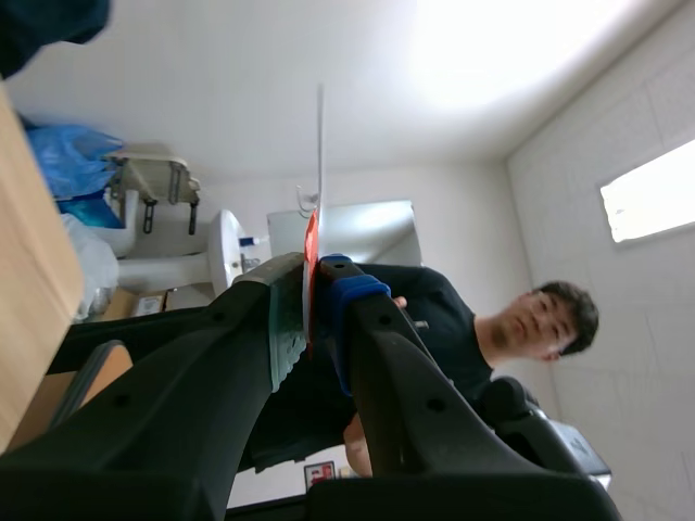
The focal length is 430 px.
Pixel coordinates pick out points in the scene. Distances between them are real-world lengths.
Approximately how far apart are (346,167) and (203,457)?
2398 mm

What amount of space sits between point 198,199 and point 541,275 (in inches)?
76.27

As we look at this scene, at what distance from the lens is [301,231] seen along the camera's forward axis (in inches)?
99.78

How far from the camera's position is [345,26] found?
53.26 inches

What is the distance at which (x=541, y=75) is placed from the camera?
1.722 meters

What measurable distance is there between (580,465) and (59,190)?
187.5 centimetres

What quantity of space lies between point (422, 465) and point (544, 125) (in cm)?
240.3

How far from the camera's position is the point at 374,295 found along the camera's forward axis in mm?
103

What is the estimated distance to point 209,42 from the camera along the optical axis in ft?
4.399

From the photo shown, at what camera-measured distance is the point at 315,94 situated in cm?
169.4

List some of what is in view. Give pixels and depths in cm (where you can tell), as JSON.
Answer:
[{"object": "person", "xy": [455, 326], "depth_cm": 101.5}, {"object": "thin stick", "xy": [320, 153]}]

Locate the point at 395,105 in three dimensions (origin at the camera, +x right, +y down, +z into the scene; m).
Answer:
(0.181, -0.661, 1.839)

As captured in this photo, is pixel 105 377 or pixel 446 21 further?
pixel 446 21

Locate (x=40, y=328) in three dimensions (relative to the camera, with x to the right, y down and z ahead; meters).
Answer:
(-0.337, 0.076, 0.451)

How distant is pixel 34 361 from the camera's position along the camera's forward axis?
434mm

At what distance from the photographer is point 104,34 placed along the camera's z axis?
1240mm

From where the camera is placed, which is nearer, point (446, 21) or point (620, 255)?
point (446, 21)

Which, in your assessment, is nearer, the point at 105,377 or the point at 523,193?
the point at 105,377
